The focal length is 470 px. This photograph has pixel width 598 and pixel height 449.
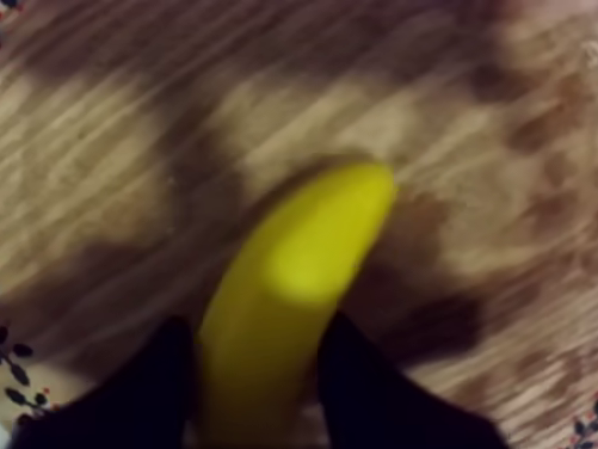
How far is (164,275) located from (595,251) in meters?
0.142

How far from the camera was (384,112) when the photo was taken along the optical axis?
0.125 meters

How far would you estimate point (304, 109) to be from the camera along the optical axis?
0.406 feet

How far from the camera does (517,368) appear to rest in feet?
0.471

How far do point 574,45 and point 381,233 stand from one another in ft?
0.295

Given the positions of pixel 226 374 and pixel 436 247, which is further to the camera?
pixel 436 247

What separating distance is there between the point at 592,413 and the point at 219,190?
163 millimetres

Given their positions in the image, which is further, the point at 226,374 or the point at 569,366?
the point at 569,366

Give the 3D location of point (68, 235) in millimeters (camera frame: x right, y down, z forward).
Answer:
(-68, 3, 125)

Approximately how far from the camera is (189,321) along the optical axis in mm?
134

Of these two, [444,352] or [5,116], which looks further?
[444,352]

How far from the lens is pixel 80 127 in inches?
4.69

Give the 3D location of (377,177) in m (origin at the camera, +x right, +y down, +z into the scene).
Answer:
(0.020, -0.012, 0.118)

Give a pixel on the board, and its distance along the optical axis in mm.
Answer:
(98, 143), 121 mm

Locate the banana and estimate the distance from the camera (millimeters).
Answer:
[289, 287], 108 millimeters

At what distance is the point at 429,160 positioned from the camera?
5.08 inches

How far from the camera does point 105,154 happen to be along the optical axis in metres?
0.122

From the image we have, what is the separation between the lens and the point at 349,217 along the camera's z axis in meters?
0.112

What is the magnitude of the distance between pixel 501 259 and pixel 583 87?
0.207ft
